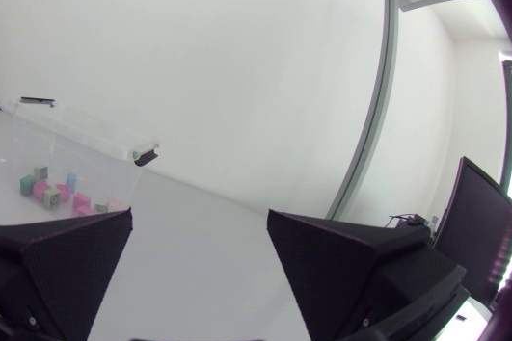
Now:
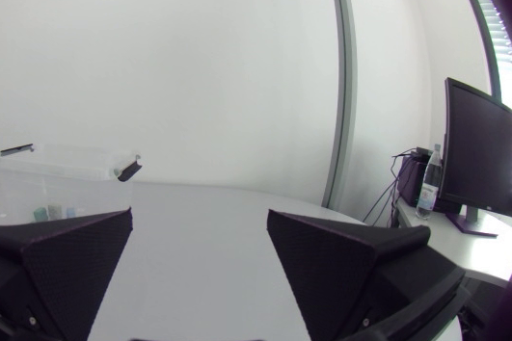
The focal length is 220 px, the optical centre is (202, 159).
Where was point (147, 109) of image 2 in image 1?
[172, 99]
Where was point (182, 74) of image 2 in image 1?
[217, 76]
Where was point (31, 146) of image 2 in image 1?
[52, 102]
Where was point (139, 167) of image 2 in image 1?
[155, 155]
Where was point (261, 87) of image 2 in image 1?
[288, 111]
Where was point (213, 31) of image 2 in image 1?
[258, 44]
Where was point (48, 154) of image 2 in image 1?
[68, 115]
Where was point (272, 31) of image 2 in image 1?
[314, 61]
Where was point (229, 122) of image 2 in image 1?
[248, 136]
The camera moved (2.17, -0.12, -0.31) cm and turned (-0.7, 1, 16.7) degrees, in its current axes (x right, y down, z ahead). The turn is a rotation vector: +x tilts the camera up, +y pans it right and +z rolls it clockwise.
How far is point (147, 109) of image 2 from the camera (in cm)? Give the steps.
Match in image 1: (172, 99)
Lens distortion: small
Without the rotation = (172, 99) rotated by (0.7, -1, -16.7) degrees = (152, 108)
Parallax in x = 152 - 147 = 5 px, too small to triangulate
Depth ~ 75.0 cm
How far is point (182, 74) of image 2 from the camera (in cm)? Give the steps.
Match in image 1: (217, 76)
Lens distortion: small
Without the rotation = (217, 76) rotated by (0.7, -1, -16.7) degrees = (188, 73)
Parallax in x = 188 - 182 = 6 px, too small to triangulate
Depth ~ 73.9 cm
